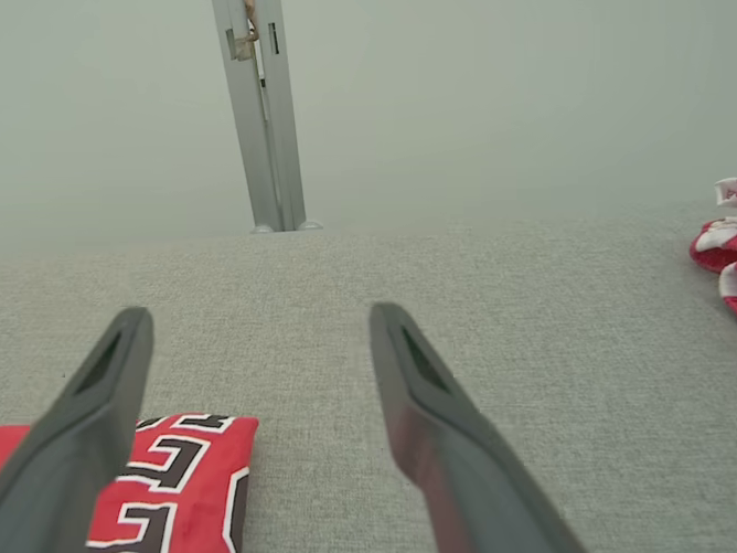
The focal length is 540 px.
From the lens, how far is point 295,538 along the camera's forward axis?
0.209 m

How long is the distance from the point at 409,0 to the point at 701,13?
0.992 feet

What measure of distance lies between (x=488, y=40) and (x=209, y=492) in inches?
24.02

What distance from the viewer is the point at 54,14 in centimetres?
61.5

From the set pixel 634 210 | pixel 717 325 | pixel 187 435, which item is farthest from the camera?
pixel 634 210

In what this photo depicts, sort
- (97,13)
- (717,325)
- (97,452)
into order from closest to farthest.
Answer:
(97,452)
(717,325)
(97,13)

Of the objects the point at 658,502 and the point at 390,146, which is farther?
the point at 390,146

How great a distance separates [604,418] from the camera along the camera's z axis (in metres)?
0.262

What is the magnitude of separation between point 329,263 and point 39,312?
0.699ft

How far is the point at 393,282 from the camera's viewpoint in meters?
0.363

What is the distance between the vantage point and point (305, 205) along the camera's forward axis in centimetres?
76.3

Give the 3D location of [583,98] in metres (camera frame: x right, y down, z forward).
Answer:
(0.241, -0.205, 0.693)

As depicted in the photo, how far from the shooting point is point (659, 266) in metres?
0.370

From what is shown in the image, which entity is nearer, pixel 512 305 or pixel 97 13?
pixel 512 305

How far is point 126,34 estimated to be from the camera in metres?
0.634

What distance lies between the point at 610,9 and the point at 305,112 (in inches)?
13.65

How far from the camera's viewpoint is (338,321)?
0.323 metres

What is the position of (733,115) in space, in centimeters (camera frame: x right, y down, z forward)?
(40.3, -18.1, 70.5)

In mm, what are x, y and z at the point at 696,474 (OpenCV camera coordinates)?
(124, 76, 238)

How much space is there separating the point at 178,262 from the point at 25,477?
0.363 meters

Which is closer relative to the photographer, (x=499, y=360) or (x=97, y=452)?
(x=97, y=452)

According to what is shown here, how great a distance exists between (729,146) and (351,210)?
439 mm

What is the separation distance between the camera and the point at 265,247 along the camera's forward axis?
1.387 ft
